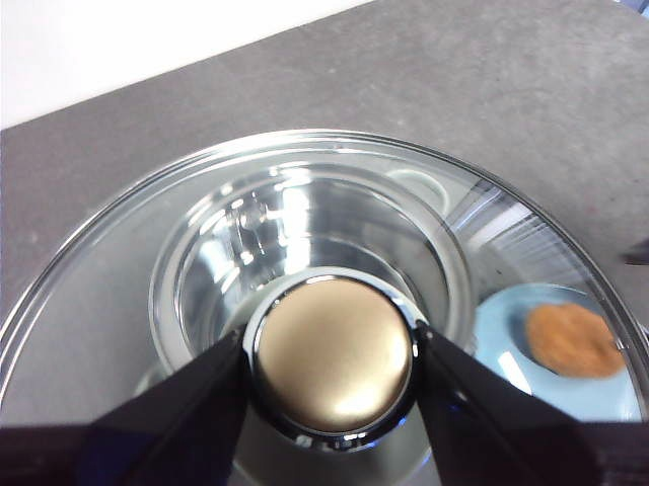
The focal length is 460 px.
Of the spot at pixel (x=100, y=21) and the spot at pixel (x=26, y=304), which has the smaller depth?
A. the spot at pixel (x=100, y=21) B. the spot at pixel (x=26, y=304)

B. the spot at pixel (x=26, y=304)

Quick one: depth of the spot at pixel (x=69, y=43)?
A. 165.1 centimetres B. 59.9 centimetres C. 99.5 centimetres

B. 59.9 centimetres

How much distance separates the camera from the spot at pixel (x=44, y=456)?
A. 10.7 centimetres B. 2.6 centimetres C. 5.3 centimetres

C. 5.3 centimetres

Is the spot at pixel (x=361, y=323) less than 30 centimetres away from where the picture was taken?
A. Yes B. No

A. Yes

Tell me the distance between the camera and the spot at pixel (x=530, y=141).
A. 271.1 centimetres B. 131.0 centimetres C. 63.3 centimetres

C. 63.3 centimetres

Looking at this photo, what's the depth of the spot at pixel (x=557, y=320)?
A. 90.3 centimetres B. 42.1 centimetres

B. 42.1 centimetres

